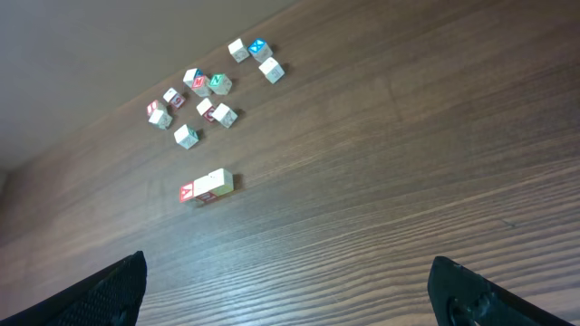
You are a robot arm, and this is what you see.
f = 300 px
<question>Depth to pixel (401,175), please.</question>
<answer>14.9 inches.</answer>
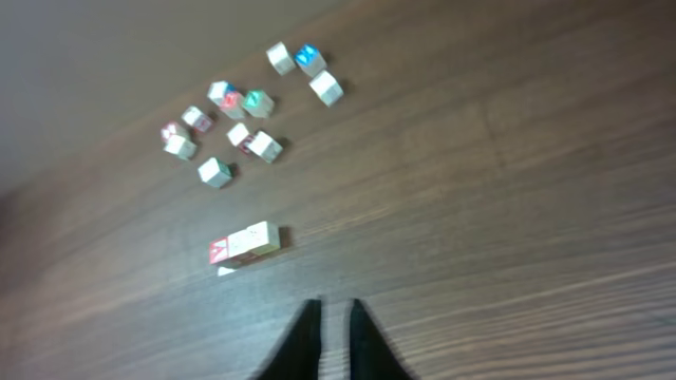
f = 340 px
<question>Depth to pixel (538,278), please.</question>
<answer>12.3 inches.</answer>
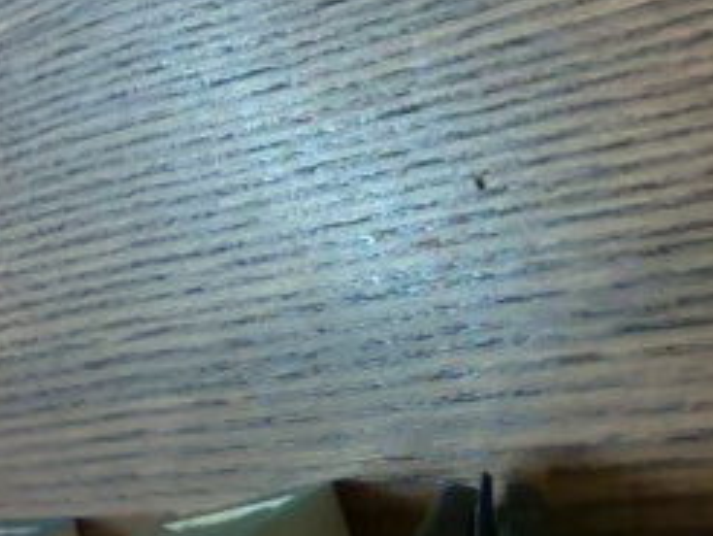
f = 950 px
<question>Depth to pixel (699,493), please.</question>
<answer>3.5 inches.</answer>
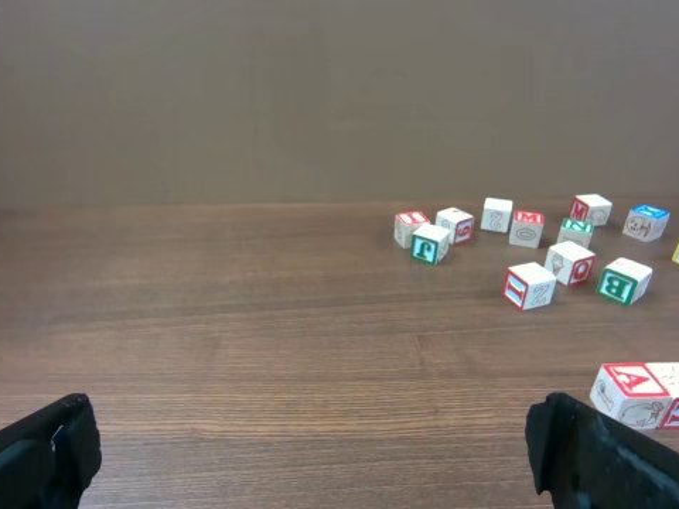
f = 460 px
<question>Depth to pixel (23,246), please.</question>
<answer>20.6 inches.</answer>
